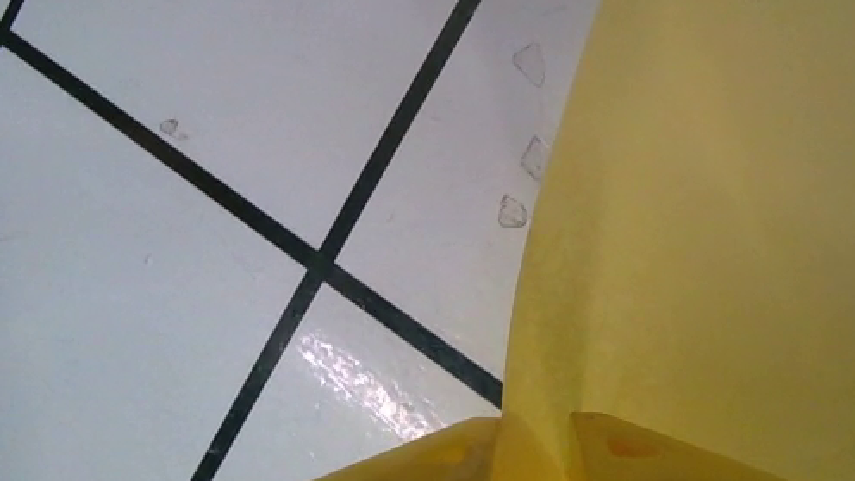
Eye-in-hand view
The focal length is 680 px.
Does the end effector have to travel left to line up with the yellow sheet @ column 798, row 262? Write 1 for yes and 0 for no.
0

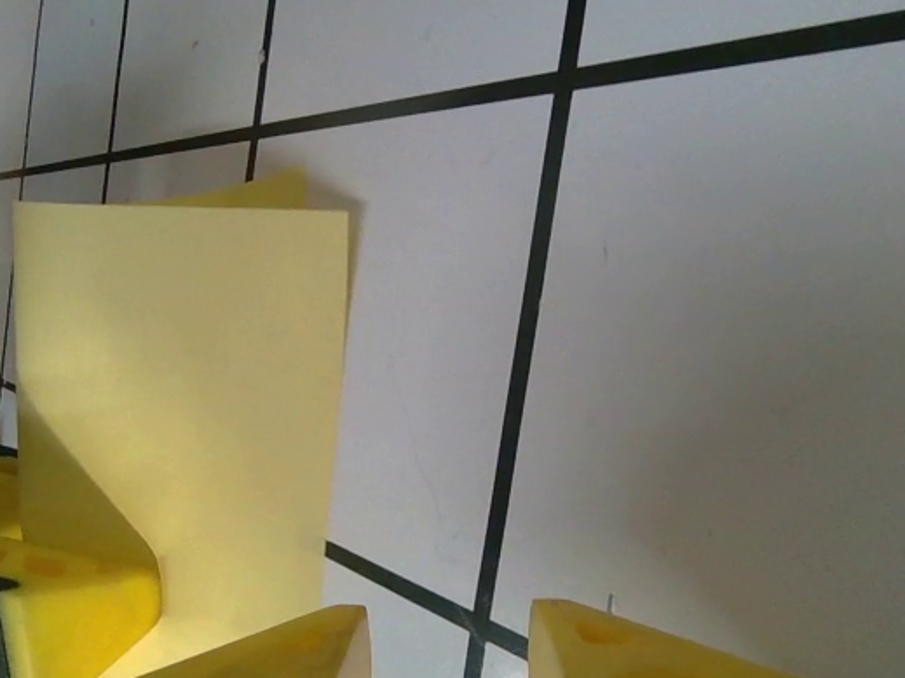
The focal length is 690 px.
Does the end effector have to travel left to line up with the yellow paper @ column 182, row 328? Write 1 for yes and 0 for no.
1

